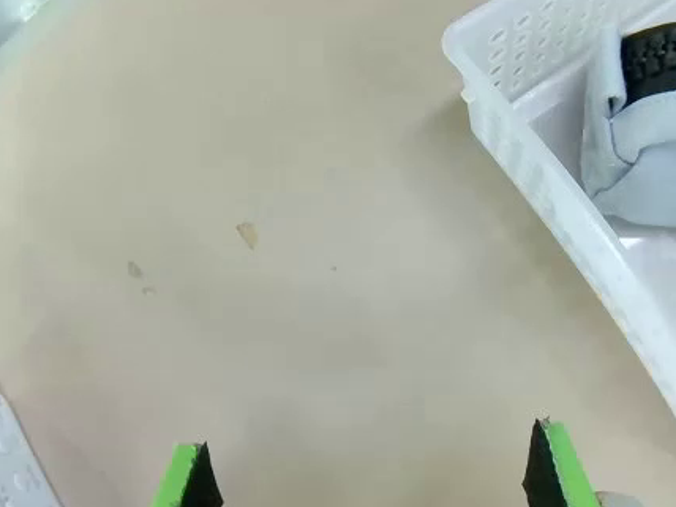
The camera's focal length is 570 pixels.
Q1. Checking: how far is the spot at [111, 119] from my camera right now?
A1. Approximately 0.282 metres.

Q2. Quick one: depth of the spot at [62, 330]?
A2. Approximately 0.266 metres.

Q3. Depth of the spot at [119, 278] from the viewer?
A3. Approximately 0.265 metres.

